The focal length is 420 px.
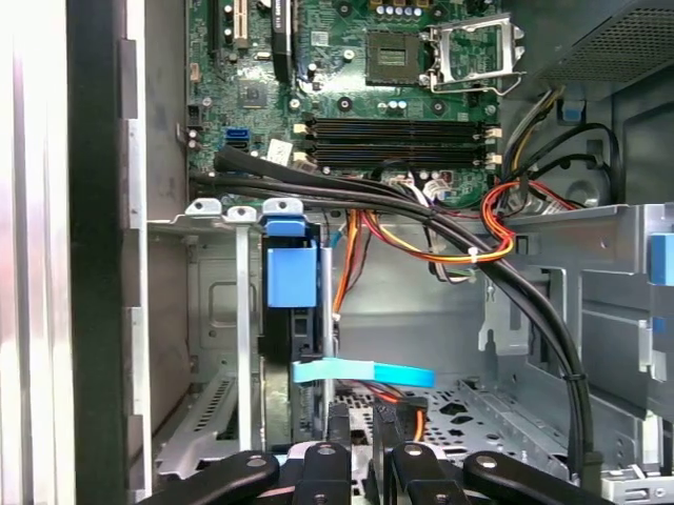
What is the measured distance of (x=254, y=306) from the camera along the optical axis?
195 millimetres

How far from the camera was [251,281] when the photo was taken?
0.192 m

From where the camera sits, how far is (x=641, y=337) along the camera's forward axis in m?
0.190

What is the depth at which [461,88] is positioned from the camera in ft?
1.079

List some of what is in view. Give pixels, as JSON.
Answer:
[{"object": "orange cables", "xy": [510, 244]}]

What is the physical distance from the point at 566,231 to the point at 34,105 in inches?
15.57

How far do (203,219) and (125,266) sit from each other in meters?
0.042

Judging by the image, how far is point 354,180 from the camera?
26.5 cm

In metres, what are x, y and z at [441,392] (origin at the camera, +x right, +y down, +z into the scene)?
(0.086, 0.111, 0.339)

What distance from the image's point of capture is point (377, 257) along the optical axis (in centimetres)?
34.7

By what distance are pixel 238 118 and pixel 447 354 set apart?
0.255 meters

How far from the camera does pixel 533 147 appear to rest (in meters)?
0.343

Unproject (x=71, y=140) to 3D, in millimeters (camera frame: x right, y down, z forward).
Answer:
(-103, -45, 159)

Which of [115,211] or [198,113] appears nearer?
[115,211]

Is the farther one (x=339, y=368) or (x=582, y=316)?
(x=582, y=316)

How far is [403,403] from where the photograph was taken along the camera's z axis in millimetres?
201

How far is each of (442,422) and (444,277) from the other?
0.099 meters
